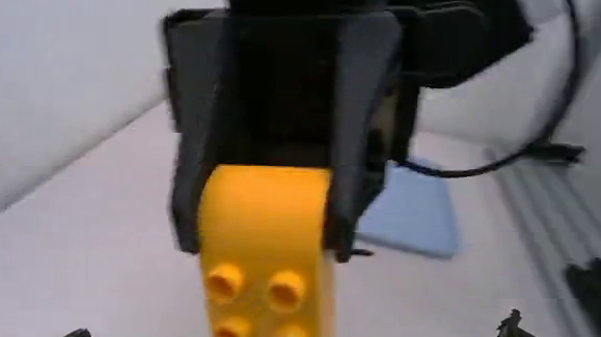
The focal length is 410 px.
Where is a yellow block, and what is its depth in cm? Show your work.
Position in the image: (267, 267)
Edge pixels: (202, 270), (331, 270)
Apparent size = 331 - 202 = 129 px
Real size ≈ 3.3 cm
Distance from the camera = focal length × real size / apparent size = 410 × 3.3 / 129 = 10.5 cm
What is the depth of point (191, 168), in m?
0.100
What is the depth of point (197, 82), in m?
0.119
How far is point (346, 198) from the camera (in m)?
0.094
